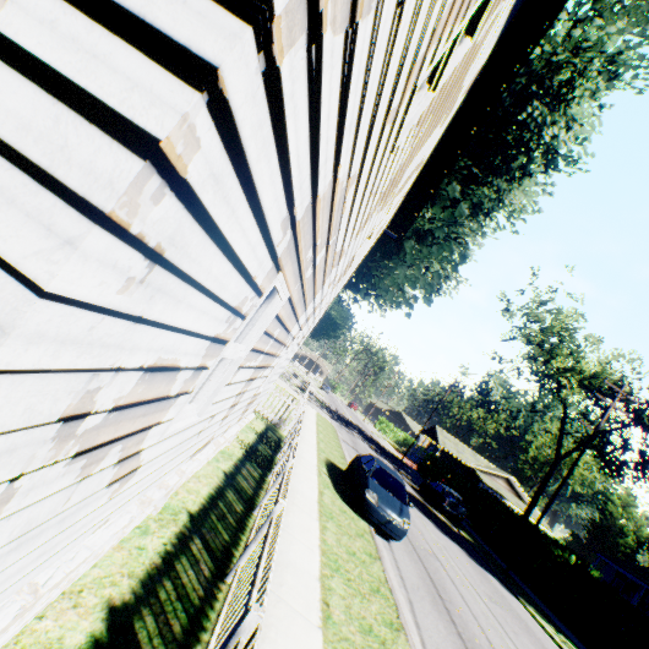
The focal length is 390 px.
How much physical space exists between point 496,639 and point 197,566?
9.91 metres

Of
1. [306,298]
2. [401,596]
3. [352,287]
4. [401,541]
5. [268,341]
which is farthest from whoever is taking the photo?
[352,287]

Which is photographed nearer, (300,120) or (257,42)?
(257,42)

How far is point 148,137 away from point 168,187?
0.52 feet

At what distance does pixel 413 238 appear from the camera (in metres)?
18.4

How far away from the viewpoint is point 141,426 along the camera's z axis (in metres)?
2.33

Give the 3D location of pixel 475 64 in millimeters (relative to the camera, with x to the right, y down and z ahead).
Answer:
(2303, -4003, 6136)

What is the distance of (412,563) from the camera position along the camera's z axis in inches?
475

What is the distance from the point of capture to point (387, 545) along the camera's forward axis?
477 inches

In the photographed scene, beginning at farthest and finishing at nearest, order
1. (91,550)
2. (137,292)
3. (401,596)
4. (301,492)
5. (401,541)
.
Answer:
(401,541), (301,492), (401,596), (91,550), (137,292)

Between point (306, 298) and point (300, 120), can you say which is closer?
point (300, 120)

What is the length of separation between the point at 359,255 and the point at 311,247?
19.0ft

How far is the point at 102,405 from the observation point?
164 cm

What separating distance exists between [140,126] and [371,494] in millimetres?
13250

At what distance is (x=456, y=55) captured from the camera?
14.2 ft

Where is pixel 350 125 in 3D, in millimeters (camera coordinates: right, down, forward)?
(149, -1182, 2330)

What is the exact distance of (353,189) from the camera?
3625 millimetres

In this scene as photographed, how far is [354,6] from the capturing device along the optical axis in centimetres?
145

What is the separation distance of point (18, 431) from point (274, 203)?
56.8 inches

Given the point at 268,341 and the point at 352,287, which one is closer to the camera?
the point at 268,341

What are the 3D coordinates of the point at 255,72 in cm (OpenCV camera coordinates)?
(-21, -75, 115)

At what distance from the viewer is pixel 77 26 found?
1001 millimetres

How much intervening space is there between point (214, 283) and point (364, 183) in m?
2.52
